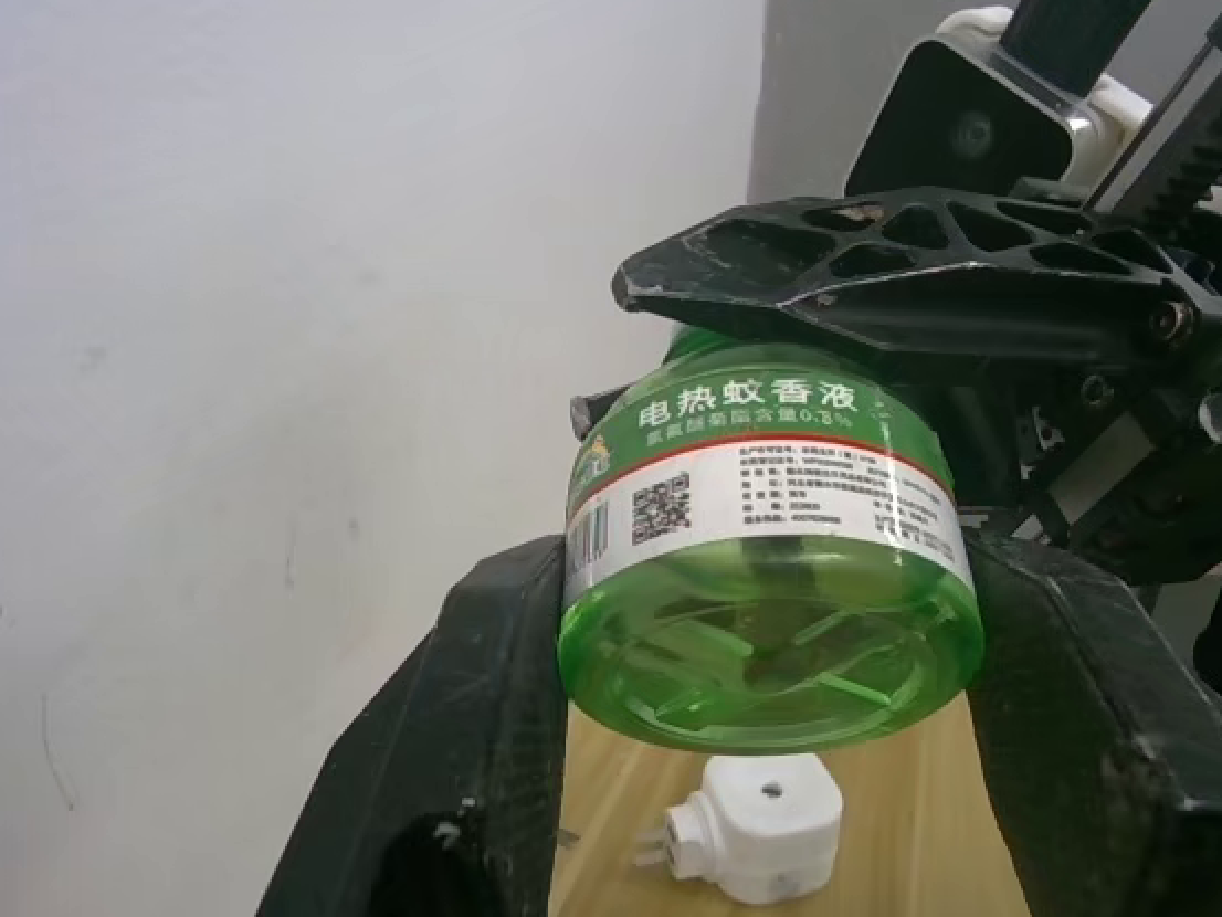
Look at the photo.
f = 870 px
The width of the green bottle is 38 millimetres.
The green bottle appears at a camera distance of 75 millimetres.
